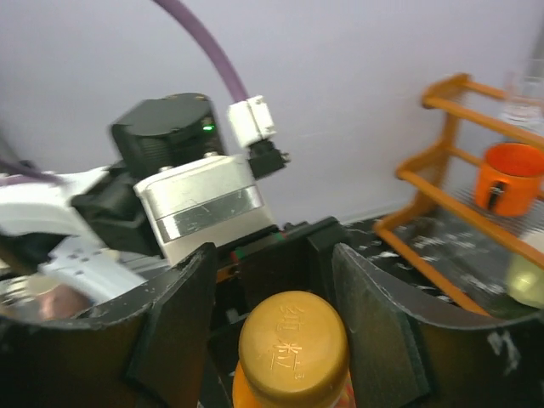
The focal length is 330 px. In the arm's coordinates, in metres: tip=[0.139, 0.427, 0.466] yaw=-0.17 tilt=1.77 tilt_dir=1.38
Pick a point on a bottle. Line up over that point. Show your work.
Bottle: pixel (293, 365)
Where the gripper would land: (271, 250)
Gap right in the picture ~ 0.008 m
Gap up in the picture ~ -0.053 m
Picture right, in the arm's axes = (cos(yaw), sin(yaw)) = (cos(-0.17), sin(-0.17)) = (0.986, -0.169)
Picture up, in the arm's axes = (-sin(yaw), cos(yaw)) = (0.169, 0.986)
Move = gap right * picture right + gap up * picture up = 0.008 * (0.986, -0.169) + (-0.053) * (0.169, 0.986) = (-0.001, -0.054) m
Target = tip + move = (0.139, 0.427) + (-0.001, -0.054) = (0.138, 0.373) m
Distance to move = sqrt((-0.001)**2 + (-0.054)**2) = 0.054 m
Already lined up (within 0.02 m)? 0.054 >= 0.02, so no
